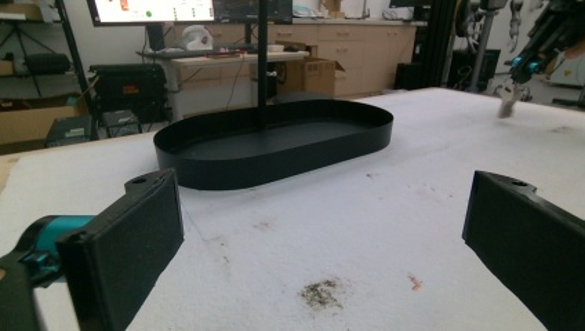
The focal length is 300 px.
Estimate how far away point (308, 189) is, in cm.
27.2
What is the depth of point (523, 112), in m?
0.53
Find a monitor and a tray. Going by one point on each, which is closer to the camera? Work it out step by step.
Monitor: pixel (235, 14), depth ≈ 181.0 cm
Tray: pixel (235, 149), depth ≈ 35.4 cm
Depths: 35.4 < 181.0
Closer to the camera: tray
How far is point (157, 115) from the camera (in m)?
2.60
